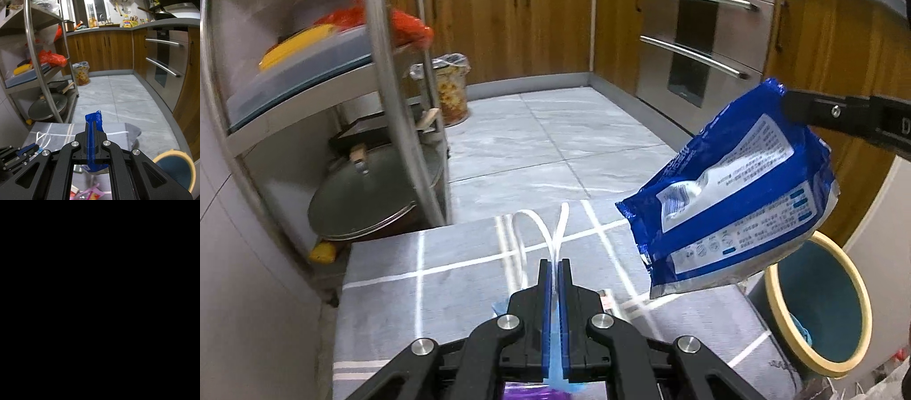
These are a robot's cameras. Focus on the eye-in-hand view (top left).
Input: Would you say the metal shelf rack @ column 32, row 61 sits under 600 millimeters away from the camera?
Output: yes
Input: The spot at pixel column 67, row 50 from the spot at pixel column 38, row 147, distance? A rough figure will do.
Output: 861 millimeters
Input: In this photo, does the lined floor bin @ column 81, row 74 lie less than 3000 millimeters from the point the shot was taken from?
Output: yes
